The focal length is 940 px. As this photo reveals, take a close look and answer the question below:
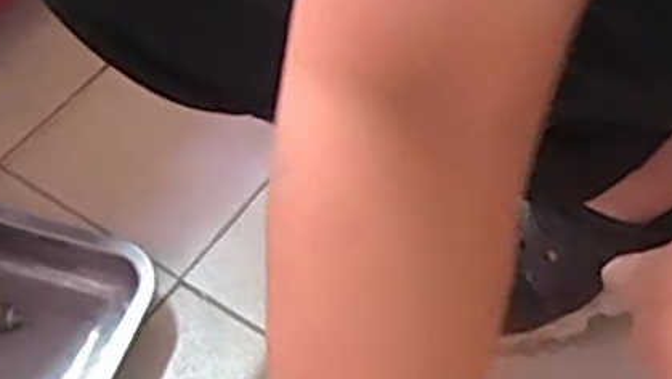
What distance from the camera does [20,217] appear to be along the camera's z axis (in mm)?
670

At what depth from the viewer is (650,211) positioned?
617 mm

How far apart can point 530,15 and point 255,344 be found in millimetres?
448

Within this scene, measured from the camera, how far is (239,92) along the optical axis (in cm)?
43.4

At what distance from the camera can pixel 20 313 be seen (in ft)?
2.200

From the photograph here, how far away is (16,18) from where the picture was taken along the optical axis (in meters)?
0.780

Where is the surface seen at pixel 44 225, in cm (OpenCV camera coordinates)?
(-20.8, 2.5, 67.1)

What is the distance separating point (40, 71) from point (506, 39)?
607mm

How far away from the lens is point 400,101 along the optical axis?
0.265m

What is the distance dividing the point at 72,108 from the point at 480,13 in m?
0.600

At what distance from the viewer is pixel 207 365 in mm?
657

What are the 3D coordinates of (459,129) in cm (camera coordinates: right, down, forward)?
(3.6, -1.8, 27.5)

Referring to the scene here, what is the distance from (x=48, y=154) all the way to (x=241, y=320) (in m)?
0.230

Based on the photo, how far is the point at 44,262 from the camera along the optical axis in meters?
0.694

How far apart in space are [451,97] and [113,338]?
0.452 m

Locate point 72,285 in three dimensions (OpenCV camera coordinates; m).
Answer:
(-0.193, 0.069, 0.692)

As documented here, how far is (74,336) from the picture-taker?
26.58 inches
